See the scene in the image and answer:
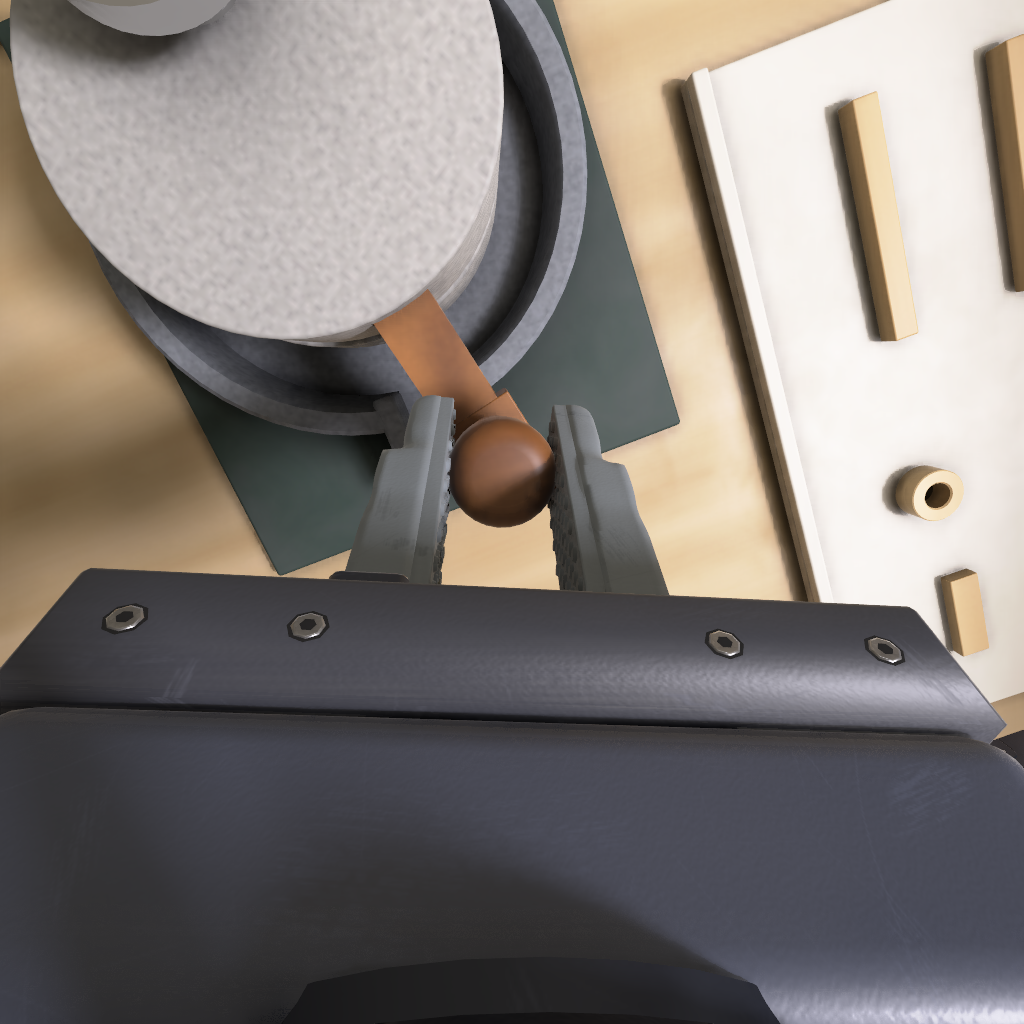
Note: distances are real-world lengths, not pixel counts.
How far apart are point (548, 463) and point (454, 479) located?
2.2cm

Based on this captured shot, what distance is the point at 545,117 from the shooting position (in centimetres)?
24.2

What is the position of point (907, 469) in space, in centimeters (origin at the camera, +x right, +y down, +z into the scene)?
(21.4, -2.3, 32.4)

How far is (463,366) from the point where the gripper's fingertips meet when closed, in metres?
0.040

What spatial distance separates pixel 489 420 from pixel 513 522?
24mm

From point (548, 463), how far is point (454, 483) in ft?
0.072

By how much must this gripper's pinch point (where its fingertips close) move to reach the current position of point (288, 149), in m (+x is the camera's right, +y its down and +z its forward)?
(-0.059, -0.079, 0.002)

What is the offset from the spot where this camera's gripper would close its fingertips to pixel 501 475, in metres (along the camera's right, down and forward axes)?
(0.001, 0.013, -0.027)

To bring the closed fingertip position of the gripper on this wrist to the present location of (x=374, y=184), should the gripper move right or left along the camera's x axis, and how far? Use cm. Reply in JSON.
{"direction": "left", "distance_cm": 3.6}

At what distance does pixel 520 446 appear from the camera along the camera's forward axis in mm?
135

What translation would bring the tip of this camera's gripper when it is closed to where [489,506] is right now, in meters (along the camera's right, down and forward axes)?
(-0.002, 0.020, -0.025)

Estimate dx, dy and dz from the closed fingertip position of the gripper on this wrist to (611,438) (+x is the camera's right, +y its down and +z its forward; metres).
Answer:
(0.055, -0.017, 0.150)

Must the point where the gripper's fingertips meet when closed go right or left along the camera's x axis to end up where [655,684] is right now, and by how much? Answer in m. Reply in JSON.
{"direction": "right", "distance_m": 0.019}

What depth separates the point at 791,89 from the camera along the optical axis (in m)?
0.274

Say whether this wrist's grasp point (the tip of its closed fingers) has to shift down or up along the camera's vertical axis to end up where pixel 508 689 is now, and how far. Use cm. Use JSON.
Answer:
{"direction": "down", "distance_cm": 4.1}

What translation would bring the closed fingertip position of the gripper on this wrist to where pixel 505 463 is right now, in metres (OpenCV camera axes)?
(0.002, 0.010, -0.027)

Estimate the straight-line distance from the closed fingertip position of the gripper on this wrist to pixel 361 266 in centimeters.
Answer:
6.5

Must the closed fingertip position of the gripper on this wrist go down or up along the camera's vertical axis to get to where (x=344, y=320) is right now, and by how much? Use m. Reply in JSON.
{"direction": "up", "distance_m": 0.035}

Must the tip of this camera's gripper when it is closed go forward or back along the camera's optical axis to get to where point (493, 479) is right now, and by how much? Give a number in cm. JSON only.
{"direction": "back", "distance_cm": 2.6}

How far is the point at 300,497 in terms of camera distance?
12.30 inches
